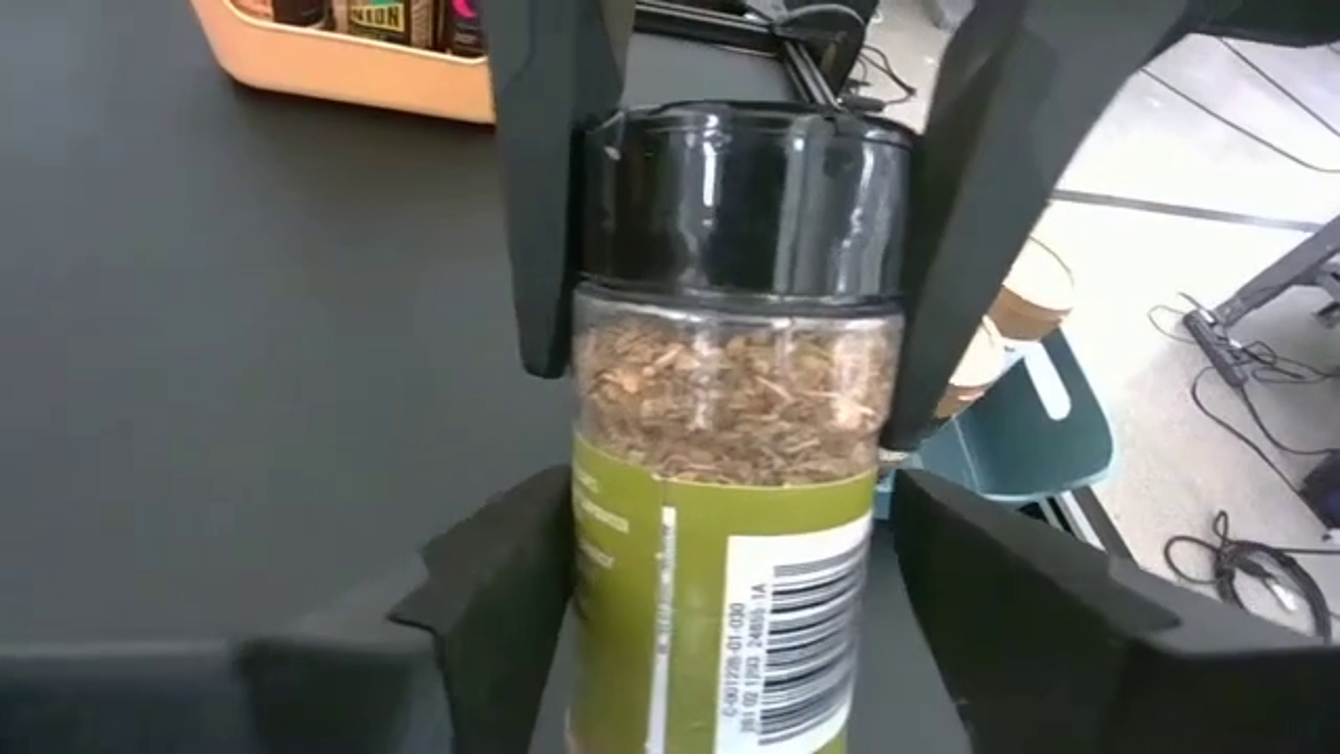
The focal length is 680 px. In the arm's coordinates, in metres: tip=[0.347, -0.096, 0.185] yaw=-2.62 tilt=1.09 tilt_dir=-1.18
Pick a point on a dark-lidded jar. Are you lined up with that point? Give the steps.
Dark-lidded jar: at (738, 317)
Where the gripper would land if lowered vertically: (740, 493)
Gap right in the picture ≈ -0.015 m
Gap up in the picture ≈ -0.004 m
Picture right, in the arm's axes = (cos(yaw), sin(yaw)) = (cos(-2.62), sin(-2.62)) = (-0.867, -0.498)
Picture up, in the arm's axes = (-sin(yaw), cos(yaw)) = (0.498, -0.867)
Move = gap right × picture right + gap up × picture up = -0.015 × (-0.867, -0.498) + (-0.004) × (0.498, -0.867) = (0.011, 0.011) m
Target = tip + move = (0.347, -0.096) + (0.011, 0.011) = (0.358, -0.085) m
Length of the move = √(0.011² + 0.011²) = 0.016 m
Lined up (within 0.02 m)? 0.016 < 0.02, so yes
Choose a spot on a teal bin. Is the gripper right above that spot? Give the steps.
Teal bin: at (1026, 449)
Where the gripper would land if lowered vertically: (740, 493)
Gap right in the picture ≈ 0.218 m
Gap up in the picture ≈ 0.146 m
Picture right, in the arm's axes = (cos(yaw), sin(yaw)) = (cos(-2.62), sin(-2.62)) = (-0.867, -0.498)
Picture up, in the arm's axes = (-sin(yaw), cos(yaw)) = (0.498, -0.867)
Move = gap right × picture right + gap up × picture up = 0.218 × (-0.867, -0.498) + 0.146 × (0.498, -0.867) = (-0.116, -0.235) m
Target = tip + move = (0.347, -0.096) + (-0.116, -0.235) = (0.231, -0.331) m
Length of the move = √((-0.116)² + (-0.235)²) = 0.262 m
Lined up (within 0.02 m)? 0.262 ≥ 0.02, so no
